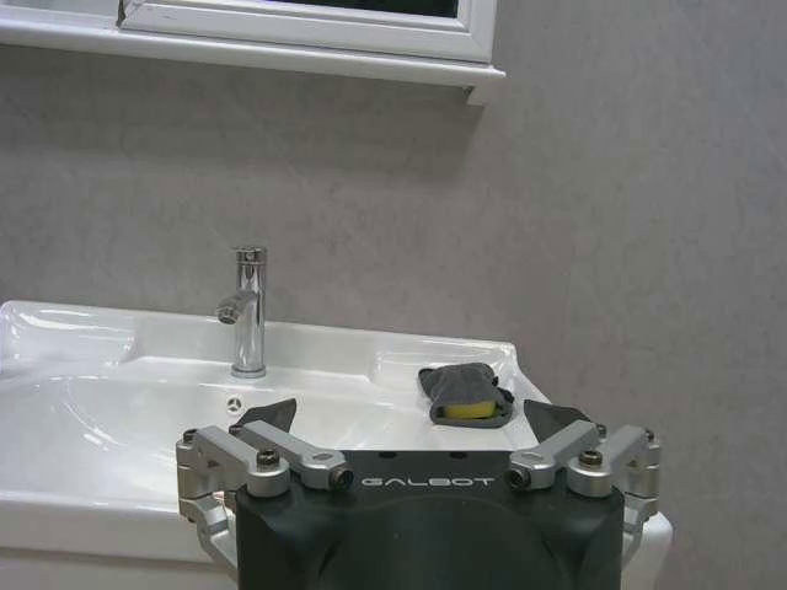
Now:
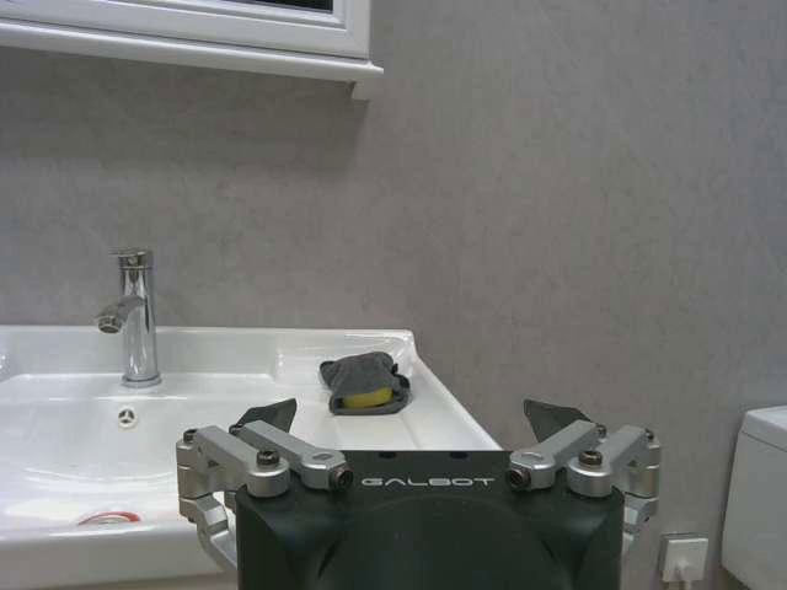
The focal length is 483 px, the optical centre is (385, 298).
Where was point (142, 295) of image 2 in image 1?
[255, 290]
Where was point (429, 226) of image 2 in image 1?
[539, 236]
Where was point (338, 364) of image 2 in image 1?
[438, 372]
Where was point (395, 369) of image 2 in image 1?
[496, 381]
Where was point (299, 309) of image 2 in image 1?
[400, 313]
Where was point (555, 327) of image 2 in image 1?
[671, 351]
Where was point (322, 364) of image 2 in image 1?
[421, 371]
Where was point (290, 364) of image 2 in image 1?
[389, 368]
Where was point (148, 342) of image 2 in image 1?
[257, 335]
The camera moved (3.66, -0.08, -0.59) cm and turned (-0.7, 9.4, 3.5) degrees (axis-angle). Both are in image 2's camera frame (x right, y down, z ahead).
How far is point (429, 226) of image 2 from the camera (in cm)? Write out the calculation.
Same point in image 1: (539, 236)
Lens distortion: small
Without the rotation = (539, 236) rotated by (0.7, -9.4, -3.5) degrees = (452, 226)
Parallax in x = 452 - 429 = 23 px
Pixels from centre = 452 - 385 = 67 px
Depth = (focal length × move right - pixels from centre × move ahead) / parallax = (483 × 3.66 - 67 × (-0.59)) / 23 = (1767.78 - (-39.53)) / 23 = 1807.31 / 23 = 78.6 cm
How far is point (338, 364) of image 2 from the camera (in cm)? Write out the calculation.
Same point in image 1: (438, 372)
Lens distortion: small
Without the rotation = (438, 372) rotated by (0.7, -9.4, -3.5) degrees = (363, 365)
Parallax in x = 363 - 338 = 25 px
Pixels from centre = 363 - 385 = -22 px
Depth = (focal length × move right - pixels from centre × move ahead) / parallax = (483 × 3.66 - (-22) × (-0.59)) / 25 = (1767.78 - 12.98) / 25 = 1754.8 / 25 = 70.2 cm
